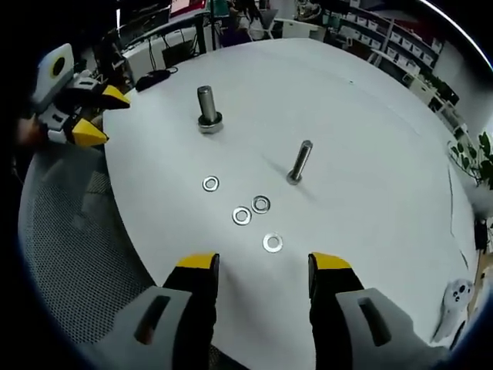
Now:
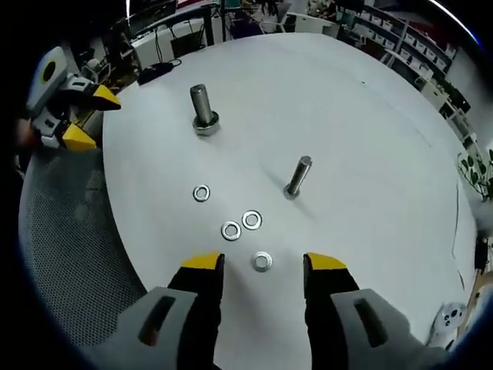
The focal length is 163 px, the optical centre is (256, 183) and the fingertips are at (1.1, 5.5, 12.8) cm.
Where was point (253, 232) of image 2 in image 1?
[262, 216]
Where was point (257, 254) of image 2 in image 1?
[268, 236]
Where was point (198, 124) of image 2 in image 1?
[203, 122]
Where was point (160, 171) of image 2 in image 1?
[168, 166]
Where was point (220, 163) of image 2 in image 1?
[226, 157]
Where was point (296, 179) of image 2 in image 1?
[298, 164]
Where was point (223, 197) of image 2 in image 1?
[231, 187]
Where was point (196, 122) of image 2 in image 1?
[201, 120]
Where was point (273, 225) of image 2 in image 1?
[279, 209]
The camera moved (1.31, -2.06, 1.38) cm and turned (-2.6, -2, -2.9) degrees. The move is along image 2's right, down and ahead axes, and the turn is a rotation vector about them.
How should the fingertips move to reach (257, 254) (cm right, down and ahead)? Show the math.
In image 1: (268, 236)
Lens distortion: too large to triangulate
Estimated depth ≈ 14.1 cm
Right of the camera ≈ 0.1 cm
Down from the camera ≈ 6.5 cm
From the fingertips = (right, down, depth) - fingertips = (0.1, 6.5, 14.1) - (1.1, 5.5, 12.8) = (-1.0, 1.0, 1.3) cm
Between the fingers? maybe
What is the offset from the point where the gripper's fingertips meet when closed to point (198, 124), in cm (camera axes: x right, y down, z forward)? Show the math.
In image 1: (203, 122)
Lens distortion: small
With the camera's turn undone = (203, 122) rotated by (2.6, 2, 2.9) degrees = (212, 112)
Parallax in x = 212 - 198 = 14 px
Pixels from centre = 212 - 256 = -44 px
Depth = (focal length * move right - pixels from centre * move ahead) / parallax = (163 * 1.31 - (-44) * 1.38) / 14 = (213.53 - (-60.72)) / 14 = 274.25 / 14 = 19.6 cm
Right of the camera ≈ -7.8 cm
Down from the camera ≈ -7.9 cm
From the fingertips = (right, down, depth) - fingertips = (-7.8, -7.9, 19.6) - (1.1, 5.5, 12.8) = (-8.9, -13.4, 6.8) cm
Between the fingers? no
